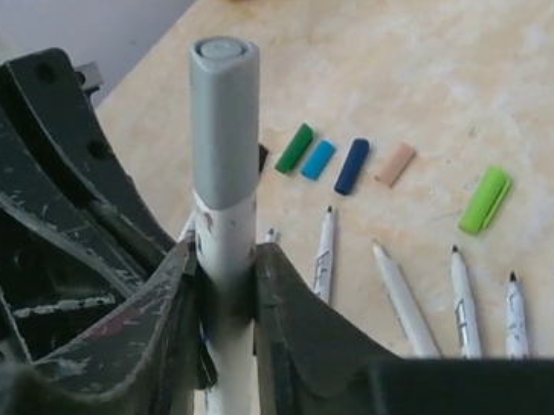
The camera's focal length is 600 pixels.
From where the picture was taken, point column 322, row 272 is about 39.2 cm away.
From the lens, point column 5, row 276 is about 18.3 cm away.
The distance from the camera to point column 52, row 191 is 17.1 cm.
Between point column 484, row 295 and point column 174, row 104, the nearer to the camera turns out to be point column 484, row 295.
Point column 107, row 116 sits 72.8 cm from the camera.
